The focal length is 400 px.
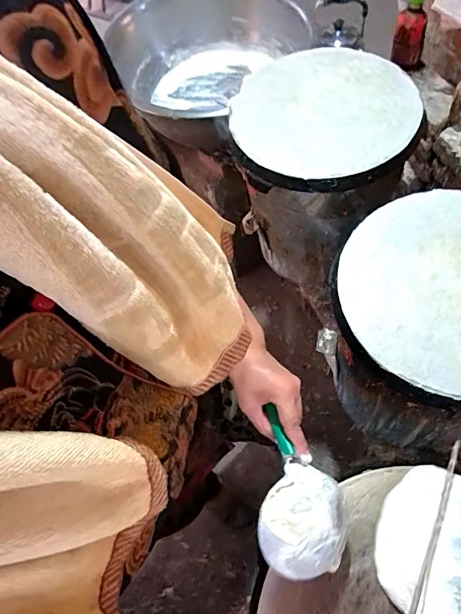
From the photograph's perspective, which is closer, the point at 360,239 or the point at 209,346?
the point at 209,346

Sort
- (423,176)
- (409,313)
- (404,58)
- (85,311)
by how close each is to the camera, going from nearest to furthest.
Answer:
(85,311), (409,313), (423,176), (404,58)

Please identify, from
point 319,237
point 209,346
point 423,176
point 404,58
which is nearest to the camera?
point 209,346

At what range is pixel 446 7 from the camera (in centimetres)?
94.2

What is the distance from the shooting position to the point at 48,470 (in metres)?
0.176

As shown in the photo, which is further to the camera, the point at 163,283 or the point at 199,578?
the point at 199,578

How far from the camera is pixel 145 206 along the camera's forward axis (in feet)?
0.769

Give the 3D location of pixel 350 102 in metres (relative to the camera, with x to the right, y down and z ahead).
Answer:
(0.257, -0.421, 0.858)

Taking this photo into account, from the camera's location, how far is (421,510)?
44.1 centimetres

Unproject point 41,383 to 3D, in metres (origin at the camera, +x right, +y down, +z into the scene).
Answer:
(-0.093, 0.040, 0.213)

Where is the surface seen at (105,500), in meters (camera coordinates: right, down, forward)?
(-0.064, 0.102, 0.211)

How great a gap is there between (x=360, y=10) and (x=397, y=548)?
1.852 m

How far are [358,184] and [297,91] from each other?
11.58 inches

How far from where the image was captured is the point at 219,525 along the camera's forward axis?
1.133 m

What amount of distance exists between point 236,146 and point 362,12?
1198 mm

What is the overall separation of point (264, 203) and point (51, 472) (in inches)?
32.98

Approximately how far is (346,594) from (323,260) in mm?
725

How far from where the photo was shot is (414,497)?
0.450m

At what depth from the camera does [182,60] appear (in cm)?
156.8

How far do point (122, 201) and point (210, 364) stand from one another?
5.16 inches

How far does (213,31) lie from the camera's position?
1602mm

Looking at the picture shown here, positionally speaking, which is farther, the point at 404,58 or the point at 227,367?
the point at 404,58

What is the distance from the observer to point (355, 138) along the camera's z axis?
0.789 m
